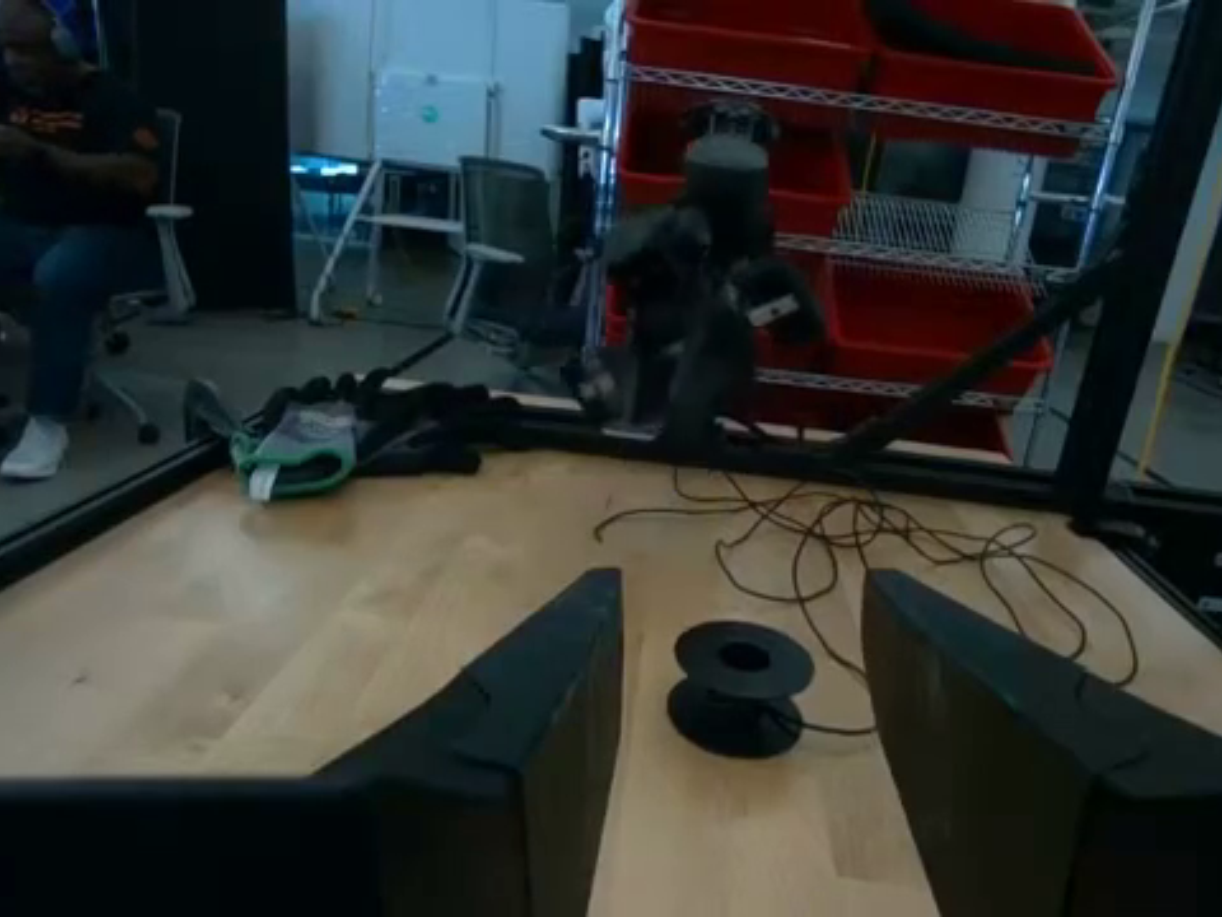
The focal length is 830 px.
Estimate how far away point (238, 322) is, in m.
3.995
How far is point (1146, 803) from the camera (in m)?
0.054
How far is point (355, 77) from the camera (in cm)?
449.6
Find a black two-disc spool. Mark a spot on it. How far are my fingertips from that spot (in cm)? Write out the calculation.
Where the fingertips would meet: pixel (748, 609), depth ~ 11.0 cm
Black two-disc spool: pixel (749, 666), depth ~ 40.1 cm
Ahead = object depth - fingertip depth = 40.1 - 11.0 = 29.1 cm
Right of the fingertips ~ 2.7 cm
Down from the fingertips ~ 7.9 cm
Distance = sqrt(ahead**2 + right**2 + down**2) = sqrt(29.1**2 + 2.7**2 + 7.9**2) = 30.3 cm
